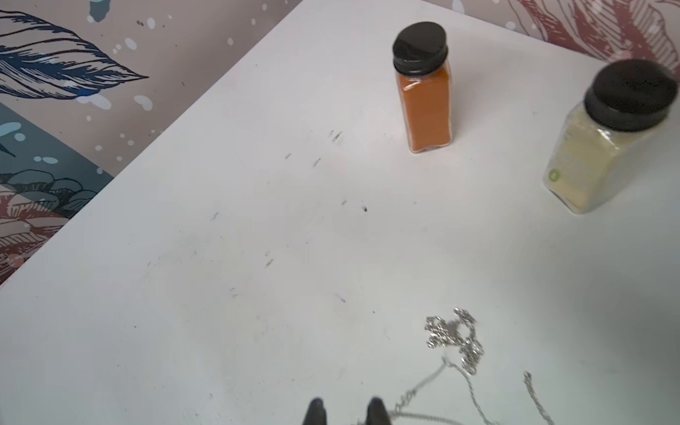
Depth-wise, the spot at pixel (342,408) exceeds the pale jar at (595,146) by 0.045 m.
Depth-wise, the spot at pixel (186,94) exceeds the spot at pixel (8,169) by 0.107 m.
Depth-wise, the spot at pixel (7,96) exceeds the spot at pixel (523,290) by 0.153 m.
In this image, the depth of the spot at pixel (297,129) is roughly 0.415 m.
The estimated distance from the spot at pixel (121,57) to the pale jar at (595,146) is 0.556 m.
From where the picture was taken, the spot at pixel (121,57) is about 0.475 m away.
